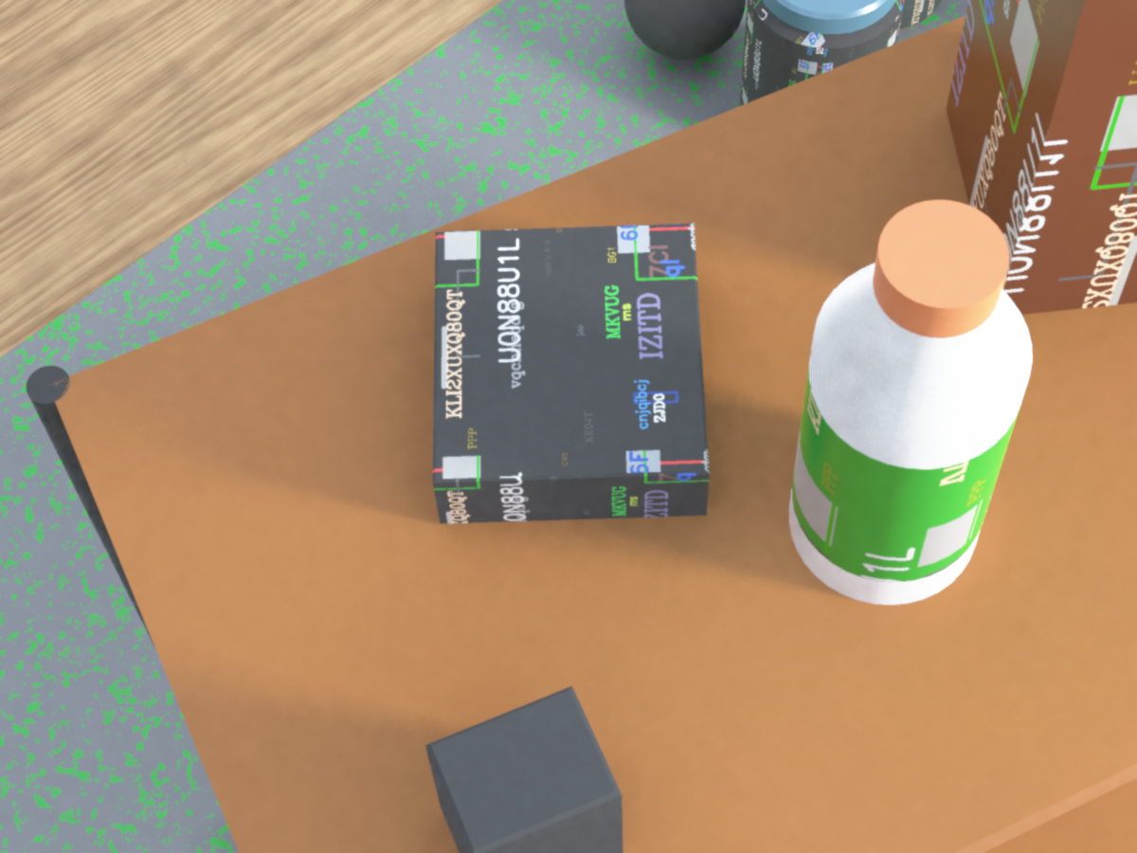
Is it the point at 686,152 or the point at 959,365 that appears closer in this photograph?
the point at 959,365

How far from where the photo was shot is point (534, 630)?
0.593 m

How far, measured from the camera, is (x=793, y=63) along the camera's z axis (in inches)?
41.76

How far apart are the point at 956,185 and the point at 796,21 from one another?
1.297ft

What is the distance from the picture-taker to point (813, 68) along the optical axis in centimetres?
105.9

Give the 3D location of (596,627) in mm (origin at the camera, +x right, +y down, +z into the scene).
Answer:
(8, 56, 593)

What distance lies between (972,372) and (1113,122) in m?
0.099

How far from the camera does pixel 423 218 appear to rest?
3.718 ft

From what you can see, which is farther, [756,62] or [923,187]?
[756,62]

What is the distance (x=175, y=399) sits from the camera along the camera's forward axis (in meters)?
0.632

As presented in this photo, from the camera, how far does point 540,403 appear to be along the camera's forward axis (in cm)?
59.7

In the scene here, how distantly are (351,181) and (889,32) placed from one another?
299 millimetres

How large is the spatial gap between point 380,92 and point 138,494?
59.5 cm

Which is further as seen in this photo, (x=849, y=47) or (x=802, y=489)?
(x=849, y=47)

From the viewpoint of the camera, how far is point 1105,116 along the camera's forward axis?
1.817 feet

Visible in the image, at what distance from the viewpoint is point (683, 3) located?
1127mm

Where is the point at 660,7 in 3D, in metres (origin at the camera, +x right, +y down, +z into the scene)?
(0.049, -0.224, 1.131)
